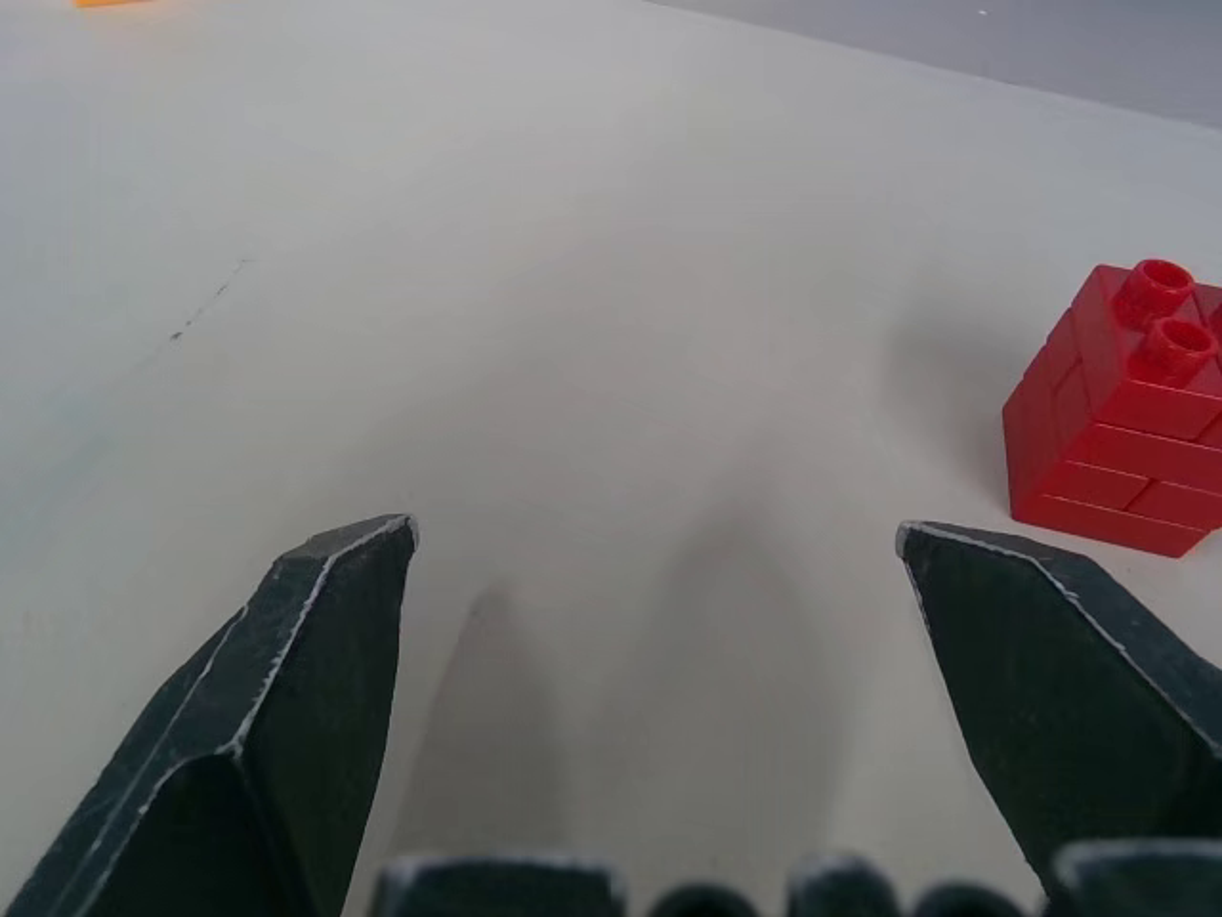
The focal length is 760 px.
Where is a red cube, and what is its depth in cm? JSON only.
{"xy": [1114, 411], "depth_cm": 12.0}
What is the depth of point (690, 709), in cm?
11.3
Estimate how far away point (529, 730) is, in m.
0.110
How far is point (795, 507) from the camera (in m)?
0.141
